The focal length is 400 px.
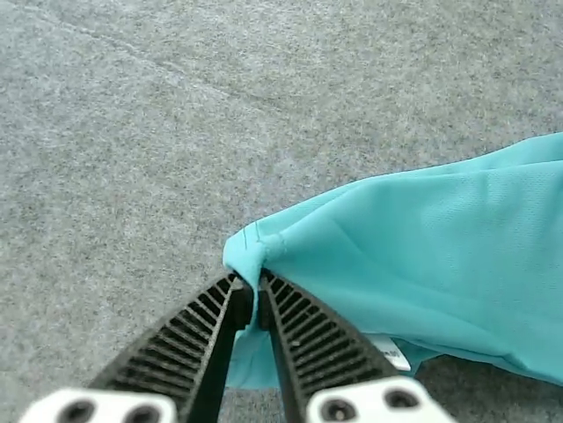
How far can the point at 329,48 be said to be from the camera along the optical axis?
11.09 inches

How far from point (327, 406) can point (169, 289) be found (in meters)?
0.167

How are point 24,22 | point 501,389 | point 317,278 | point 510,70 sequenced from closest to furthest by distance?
point 317,278, point 501,389, point 510,70, point 24,22

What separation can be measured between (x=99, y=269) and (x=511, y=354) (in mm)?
213

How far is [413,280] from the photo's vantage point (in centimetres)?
18.1

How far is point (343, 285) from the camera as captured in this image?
172mm

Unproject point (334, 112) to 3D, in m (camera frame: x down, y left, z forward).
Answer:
(-0.062, -0.041, 0.262)

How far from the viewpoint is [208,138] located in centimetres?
25.9

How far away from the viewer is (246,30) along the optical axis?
0.951ft

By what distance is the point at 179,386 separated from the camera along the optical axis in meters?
0.082

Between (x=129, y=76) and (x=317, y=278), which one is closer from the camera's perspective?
(x=317, y=278)

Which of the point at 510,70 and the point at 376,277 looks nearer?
the point at 376,277

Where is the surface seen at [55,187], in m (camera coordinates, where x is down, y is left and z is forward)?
(-0.012, 0.134, 0.251)

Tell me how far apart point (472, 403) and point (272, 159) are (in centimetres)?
16.9

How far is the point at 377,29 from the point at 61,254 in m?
0.256

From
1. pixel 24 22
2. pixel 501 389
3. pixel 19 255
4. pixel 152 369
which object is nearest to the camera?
pixel 152 369

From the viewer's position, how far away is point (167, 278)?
0.227 m

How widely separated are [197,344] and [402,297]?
4.46 inches

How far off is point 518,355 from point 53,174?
272 mm

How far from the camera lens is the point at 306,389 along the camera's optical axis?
0.081 m

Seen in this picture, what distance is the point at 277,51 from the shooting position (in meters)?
0.282

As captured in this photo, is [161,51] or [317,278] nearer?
[317,278]

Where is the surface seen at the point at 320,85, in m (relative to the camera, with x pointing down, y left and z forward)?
(-0.082, -0.033, 0.271)
